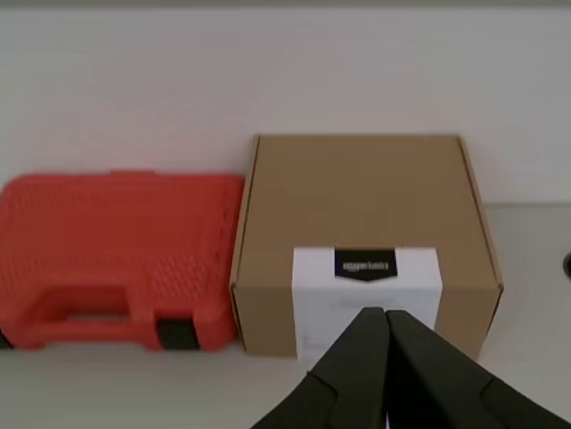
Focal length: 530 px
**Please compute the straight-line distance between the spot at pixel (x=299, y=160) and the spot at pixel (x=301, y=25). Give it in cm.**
13.0cm

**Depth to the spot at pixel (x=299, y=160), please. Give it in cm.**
54.5cm

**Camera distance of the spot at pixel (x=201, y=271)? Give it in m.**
0.498m

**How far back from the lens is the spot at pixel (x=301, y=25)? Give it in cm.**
50.9cm

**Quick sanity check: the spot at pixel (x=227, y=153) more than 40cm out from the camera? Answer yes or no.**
Yes

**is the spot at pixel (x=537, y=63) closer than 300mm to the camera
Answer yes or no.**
No

